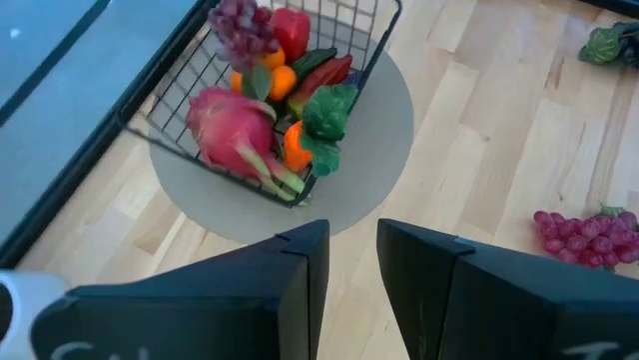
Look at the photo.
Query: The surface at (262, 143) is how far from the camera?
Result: The distance from the camera to the surface at (262, 143) is 386 millimetres.
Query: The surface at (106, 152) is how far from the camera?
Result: The distance from the camera to the surface at (106, 152) is 452 millimetres.
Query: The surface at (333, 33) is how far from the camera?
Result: The distance from the camera to the surface at (333, 33) is 512 millimetres.
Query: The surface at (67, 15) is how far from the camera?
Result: The distance from the camera to the surface at (67, 15) is 1557 millimetres.
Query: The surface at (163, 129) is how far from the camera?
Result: The distance from the camera to the surface at (163, 129) is 461 millimetres.
